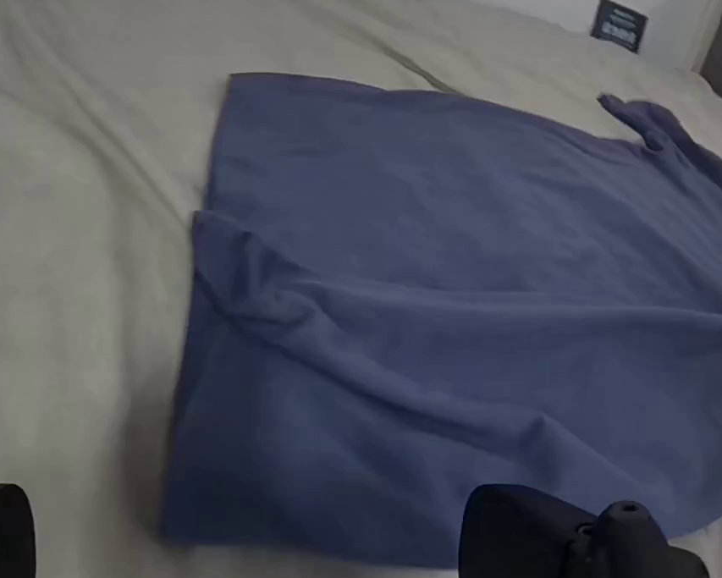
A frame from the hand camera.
1. Tell me the distance from the viewpoint to the surface at <407, 512>.
15.7 cm
2. Does the gap between the lens and the surface at <506, 551> exceed 5 cm? (yes/no)
yes
3. Looking at this photo, is the surface at <324, 426> or the surface at <614, 362> farther from where the picture was taken?
the surface at <614, 362>
4. Q: distance between the surface at <237, 103> and the surface at <614, 362>?
29.1 cm
5. is the surface at <237, 103> nearer to camera compared to the surface at <135, 2>
(yes/no)
yes
6. How far apart are the surface at <324, 426> and the surface at <407, 512> in real space, point to point?
4.3 cm
7. Where along the depth axis is the surface at <558, 221>, counting from the camera?
31.2 cm
8. I'd like to know the distance between the surface at <506, 551> and the surface at <135, 2>.
65.0 cm
